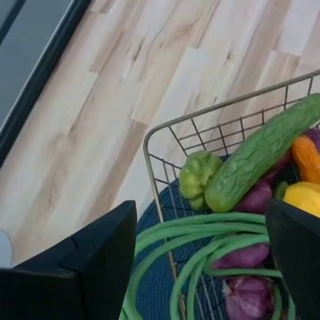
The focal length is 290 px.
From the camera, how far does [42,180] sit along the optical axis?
489mm

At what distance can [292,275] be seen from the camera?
0.274ft

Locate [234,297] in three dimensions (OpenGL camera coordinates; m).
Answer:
(0.079, -0.143, -0.294)

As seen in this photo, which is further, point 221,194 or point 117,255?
point 221,194

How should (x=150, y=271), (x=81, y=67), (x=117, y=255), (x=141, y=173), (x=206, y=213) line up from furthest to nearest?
(x=81, y=67)
(x=141, y=173)
(x=150, y=271)
(x=206, y=213)
(x=117, y=255)

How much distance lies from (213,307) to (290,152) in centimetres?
20.8

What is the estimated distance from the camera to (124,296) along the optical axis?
8.8 centimetres

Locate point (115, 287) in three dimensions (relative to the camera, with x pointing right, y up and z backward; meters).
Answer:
(-0.012, -0.036, -0.080)

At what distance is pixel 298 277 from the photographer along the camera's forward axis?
0.08 meters

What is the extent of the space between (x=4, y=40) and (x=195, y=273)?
6.897 feet

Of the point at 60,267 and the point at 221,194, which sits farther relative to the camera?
the point at 221,194

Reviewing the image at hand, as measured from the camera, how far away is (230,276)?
310mm

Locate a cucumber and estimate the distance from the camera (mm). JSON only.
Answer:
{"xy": [265, 150], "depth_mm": 279}

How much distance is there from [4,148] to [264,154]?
1.461ft

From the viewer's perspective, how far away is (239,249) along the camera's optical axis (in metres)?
0.29

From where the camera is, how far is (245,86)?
1.410 feet

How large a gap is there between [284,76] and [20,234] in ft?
1.57

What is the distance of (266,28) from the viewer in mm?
445
